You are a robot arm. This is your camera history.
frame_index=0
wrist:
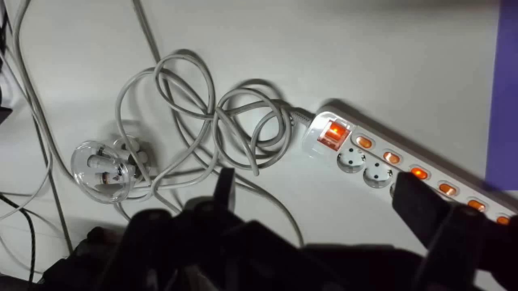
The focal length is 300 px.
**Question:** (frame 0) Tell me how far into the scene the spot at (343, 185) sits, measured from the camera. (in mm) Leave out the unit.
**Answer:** 483

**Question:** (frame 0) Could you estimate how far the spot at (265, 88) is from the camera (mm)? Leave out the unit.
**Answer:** 460

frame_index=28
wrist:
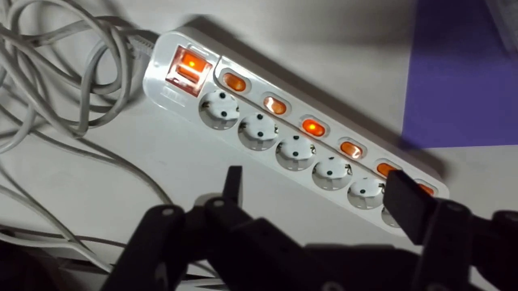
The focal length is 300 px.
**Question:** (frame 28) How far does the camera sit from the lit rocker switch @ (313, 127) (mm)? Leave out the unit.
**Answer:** 288

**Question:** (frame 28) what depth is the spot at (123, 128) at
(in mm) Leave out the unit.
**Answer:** 352

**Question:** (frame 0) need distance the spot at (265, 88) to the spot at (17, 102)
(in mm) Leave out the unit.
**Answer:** 503

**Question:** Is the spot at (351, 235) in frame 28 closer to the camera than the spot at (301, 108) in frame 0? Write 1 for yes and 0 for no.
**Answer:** 1

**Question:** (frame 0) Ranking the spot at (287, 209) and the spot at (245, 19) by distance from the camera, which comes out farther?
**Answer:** spot at (287, 209)

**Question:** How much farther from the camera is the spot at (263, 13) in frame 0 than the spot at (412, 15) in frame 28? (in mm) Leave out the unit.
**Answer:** 158

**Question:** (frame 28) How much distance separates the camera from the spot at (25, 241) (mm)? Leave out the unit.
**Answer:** 450

